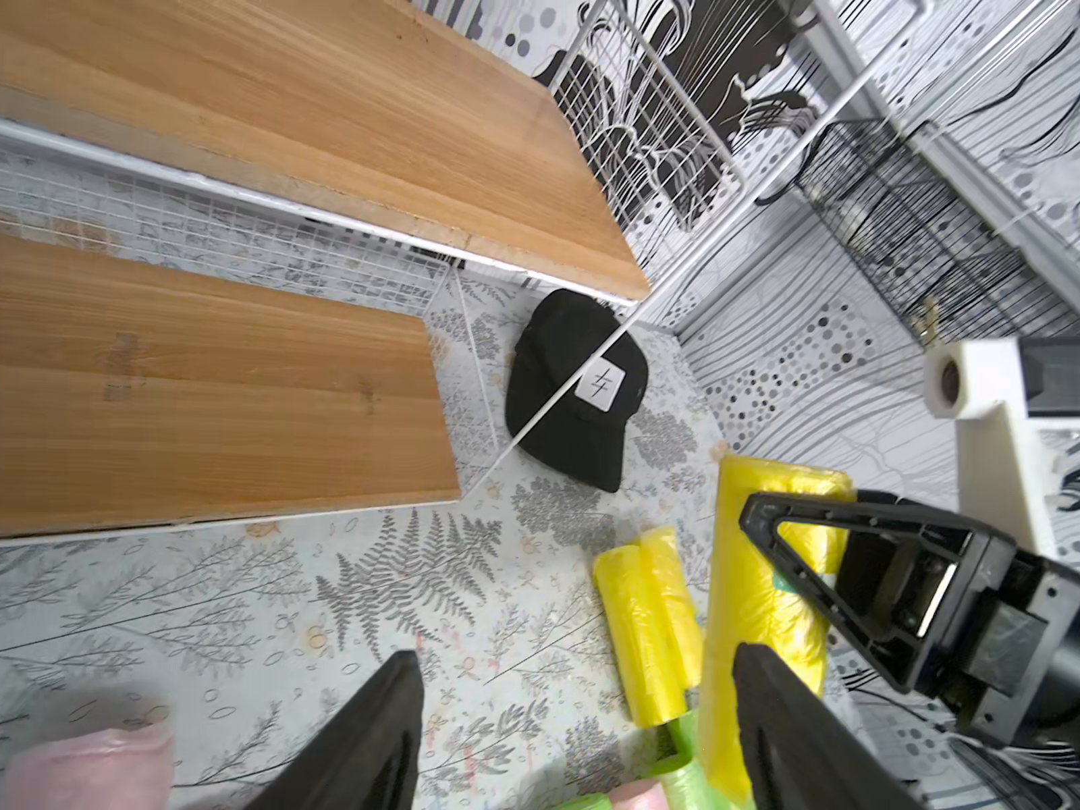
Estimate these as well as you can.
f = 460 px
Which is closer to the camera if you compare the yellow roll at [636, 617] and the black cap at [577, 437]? the yellow roll
